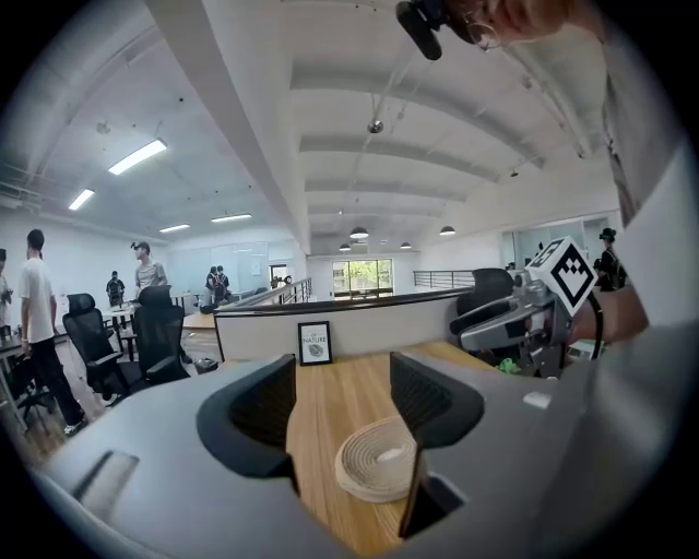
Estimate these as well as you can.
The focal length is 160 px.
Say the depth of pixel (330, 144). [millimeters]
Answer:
Roughly 2835mm.
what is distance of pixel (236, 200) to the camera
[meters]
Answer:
Roughly 4.252m.
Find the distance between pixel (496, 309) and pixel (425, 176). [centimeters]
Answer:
Roughly 532.1cm.
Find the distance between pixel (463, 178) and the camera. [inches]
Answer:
Roughly 153.2in.
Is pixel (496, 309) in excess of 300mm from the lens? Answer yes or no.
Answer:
No.
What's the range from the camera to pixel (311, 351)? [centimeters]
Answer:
Roughly 73.4cm.
